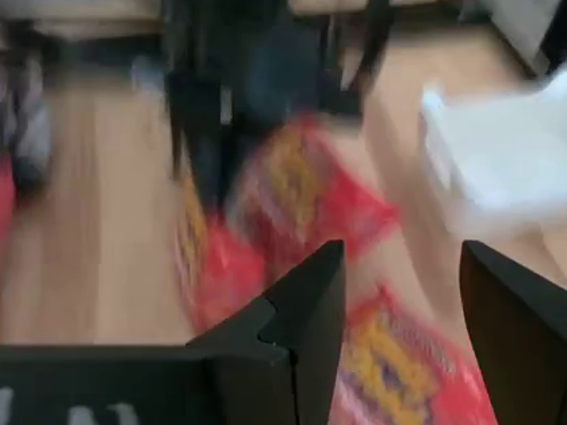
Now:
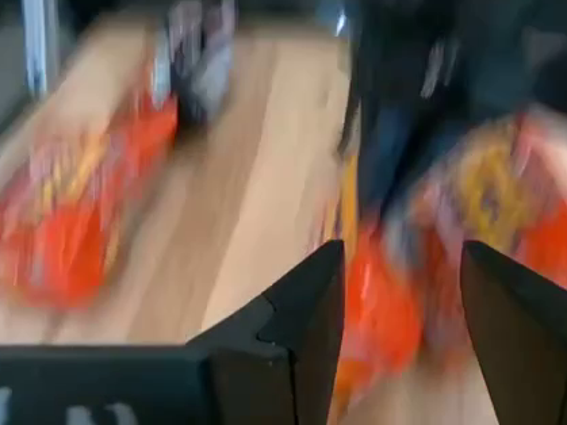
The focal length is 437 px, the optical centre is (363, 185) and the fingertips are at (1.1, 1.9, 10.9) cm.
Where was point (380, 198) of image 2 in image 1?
[215, 196]
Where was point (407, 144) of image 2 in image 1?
[222, 155]
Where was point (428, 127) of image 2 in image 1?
[233, 142]
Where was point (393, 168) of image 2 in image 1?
[217, 174]
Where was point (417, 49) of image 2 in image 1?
[211, 94]
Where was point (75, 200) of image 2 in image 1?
out of view
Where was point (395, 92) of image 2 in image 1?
[204, 126]
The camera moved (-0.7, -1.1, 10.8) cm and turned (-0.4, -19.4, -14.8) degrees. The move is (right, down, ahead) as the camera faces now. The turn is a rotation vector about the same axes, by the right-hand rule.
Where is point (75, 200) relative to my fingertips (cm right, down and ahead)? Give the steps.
Same point in image 1: out of view, so can't triangulate
Estimated depth ≈ 27.4 cm
Right of the camera ≈ -18.3 cm
Down from the camera ≈ 1.0 cm
Offset = (right, down, depth) - fingertips = (-18.3, 1.0, 27.4) - (1.1, 1.9, 10.9) = (-19.4, -0.9, 16.5) cm
Would the fingertips close on that exact spot? no
